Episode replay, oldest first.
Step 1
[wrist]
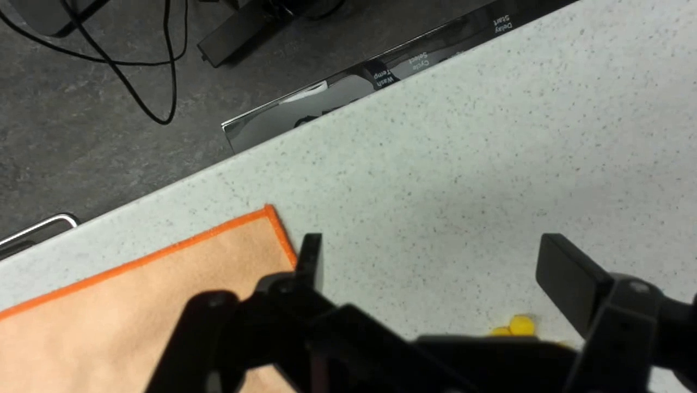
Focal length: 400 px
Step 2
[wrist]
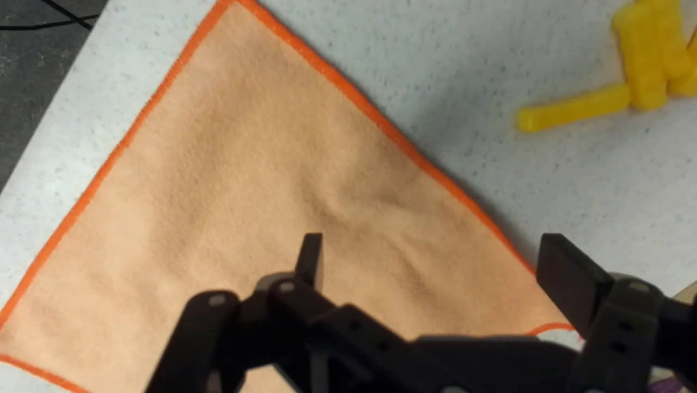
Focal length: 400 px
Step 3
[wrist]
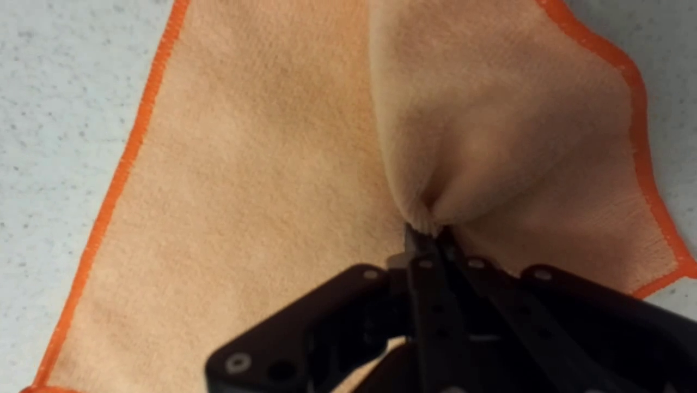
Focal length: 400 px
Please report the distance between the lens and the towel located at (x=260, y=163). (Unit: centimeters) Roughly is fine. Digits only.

16

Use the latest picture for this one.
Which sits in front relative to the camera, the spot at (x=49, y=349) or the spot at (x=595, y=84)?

spot at (x=595, y=84)

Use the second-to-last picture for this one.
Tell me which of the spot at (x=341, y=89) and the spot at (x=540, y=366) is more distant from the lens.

spot at (x=341, y=89)

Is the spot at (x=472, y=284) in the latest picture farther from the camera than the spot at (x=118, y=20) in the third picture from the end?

No.

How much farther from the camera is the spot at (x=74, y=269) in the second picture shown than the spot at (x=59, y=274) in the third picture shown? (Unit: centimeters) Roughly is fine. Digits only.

6

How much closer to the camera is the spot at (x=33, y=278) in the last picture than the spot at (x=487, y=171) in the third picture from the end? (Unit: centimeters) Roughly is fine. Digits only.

9

